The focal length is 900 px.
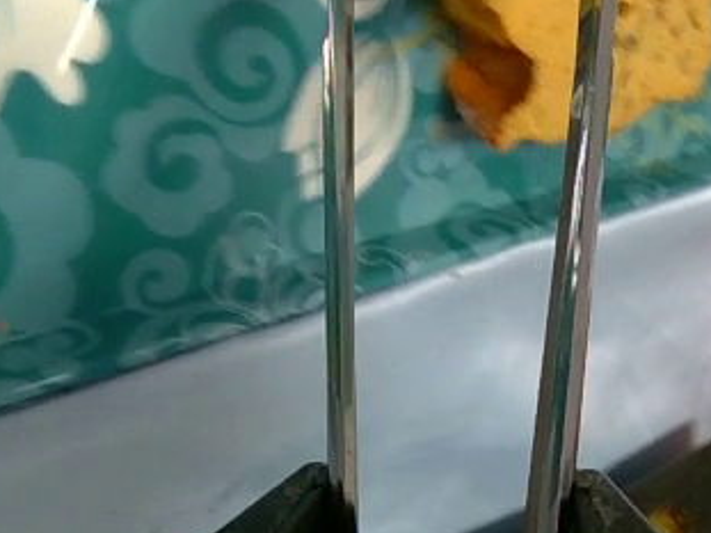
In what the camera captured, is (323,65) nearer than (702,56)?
Yes

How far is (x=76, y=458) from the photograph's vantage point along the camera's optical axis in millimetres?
202

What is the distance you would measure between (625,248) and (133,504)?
0.542ft

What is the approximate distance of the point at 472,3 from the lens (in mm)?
216

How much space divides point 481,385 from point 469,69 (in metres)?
0.093

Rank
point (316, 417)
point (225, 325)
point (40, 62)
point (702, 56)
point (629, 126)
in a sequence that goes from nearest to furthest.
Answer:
1. point (40, 62)
2. point (225, 325)
3. point (316, 417)
4. point (702, 56)
5. point (629, 126)

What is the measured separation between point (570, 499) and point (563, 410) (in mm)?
15

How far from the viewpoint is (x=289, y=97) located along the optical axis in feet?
0.717

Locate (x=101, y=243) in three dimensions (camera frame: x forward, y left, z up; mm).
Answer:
(203, 53, 4)

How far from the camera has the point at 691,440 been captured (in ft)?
1.110

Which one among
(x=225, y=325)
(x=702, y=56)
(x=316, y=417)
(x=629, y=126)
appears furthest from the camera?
(x=629, y=126)

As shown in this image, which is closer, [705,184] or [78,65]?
[78,65]

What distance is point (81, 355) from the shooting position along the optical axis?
0.198 meters

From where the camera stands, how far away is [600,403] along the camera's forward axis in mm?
301

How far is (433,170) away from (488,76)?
0.031 m

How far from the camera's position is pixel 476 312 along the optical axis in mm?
253

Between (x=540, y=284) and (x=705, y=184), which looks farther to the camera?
(x=705, y=184)

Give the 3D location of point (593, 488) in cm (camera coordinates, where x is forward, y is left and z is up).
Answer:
(12.5, -3.4, -3.2)

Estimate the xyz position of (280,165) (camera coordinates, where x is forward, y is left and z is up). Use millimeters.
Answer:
(221, 17, 23)

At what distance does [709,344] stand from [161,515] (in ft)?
0.708

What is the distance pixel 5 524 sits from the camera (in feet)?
0.653

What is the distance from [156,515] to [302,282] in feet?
0.220

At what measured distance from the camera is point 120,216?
0.204m
